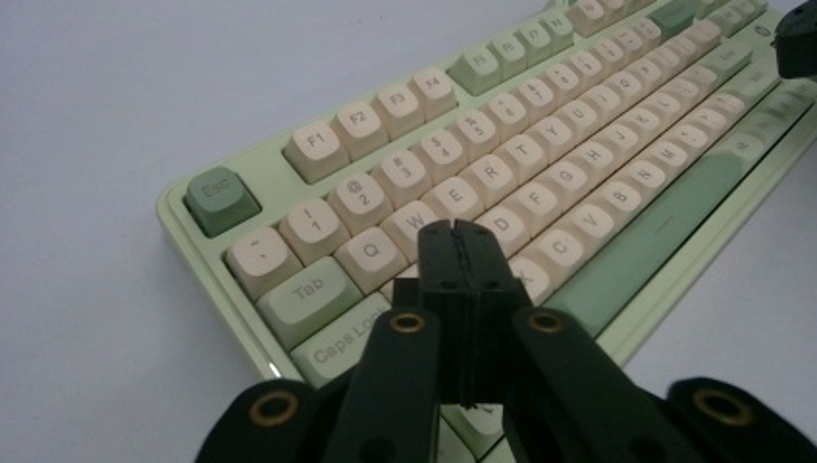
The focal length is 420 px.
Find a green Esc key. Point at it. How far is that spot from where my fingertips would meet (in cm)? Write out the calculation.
Where the fingertips would meet: pixel (444, 259), depth ≈ 11.4 cm
Green Esc key: pixel (222, 205), depth ≈ 13.2 cm
Forward = object depth - fingertip depth = 13.2 - 11.4 = 1.8 cm
Right of the fingertips ≈ -6.9 cm
Down from the fingertips ≈ -1.6 cm
Straight-line distance = √(forward² + right² + down²) = √(1.8² + (-6.9)² + (-1.6)²) = 7.3 cm
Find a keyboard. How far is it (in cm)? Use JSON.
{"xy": [606, 132], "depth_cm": 17.9}
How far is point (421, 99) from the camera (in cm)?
17.2
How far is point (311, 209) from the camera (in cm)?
13.7
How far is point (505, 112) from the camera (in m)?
0.173
